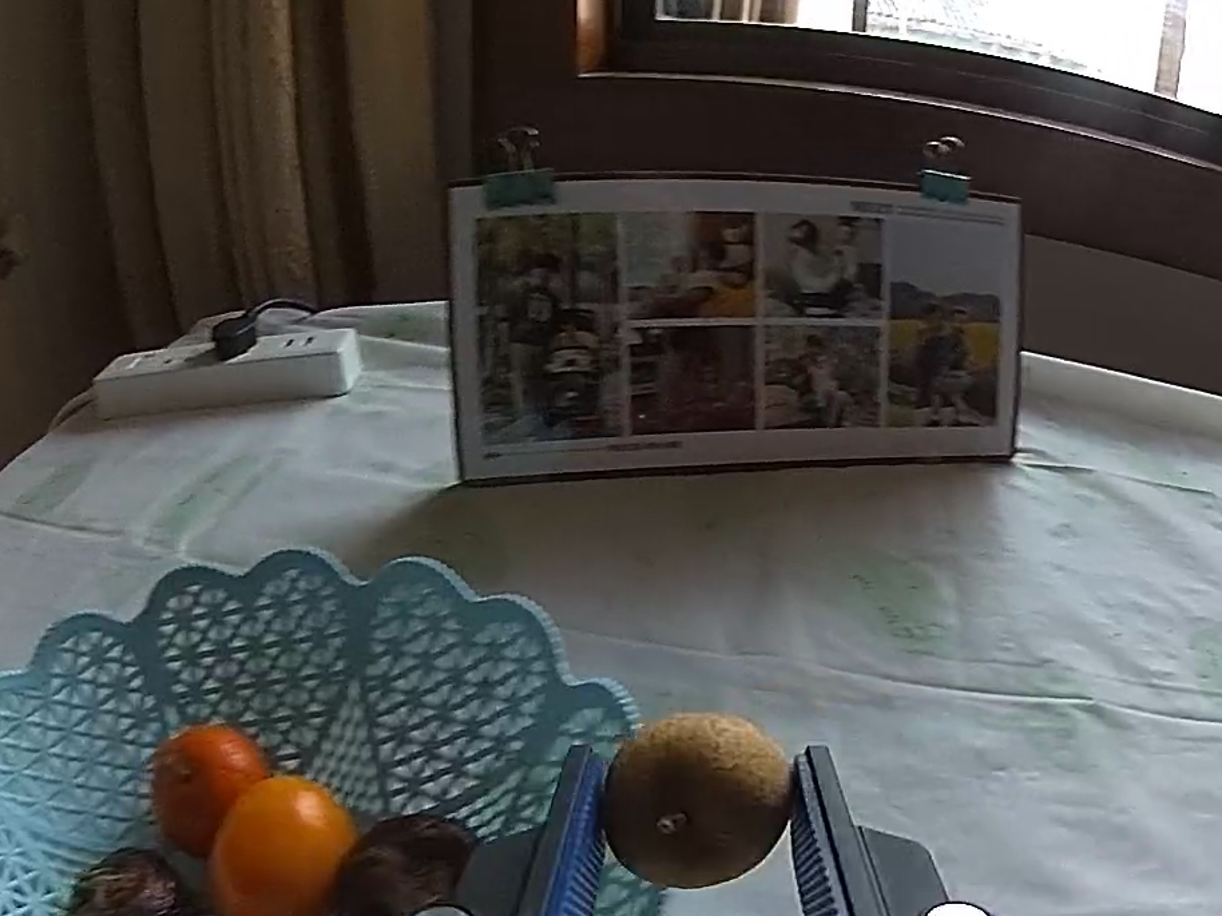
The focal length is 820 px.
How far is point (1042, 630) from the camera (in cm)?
31.3
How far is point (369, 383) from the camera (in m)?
0.480
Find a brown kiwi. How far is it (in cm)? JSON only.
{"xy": [698, 798], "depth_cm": 11.0}
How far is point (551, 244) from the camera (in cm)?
35.4
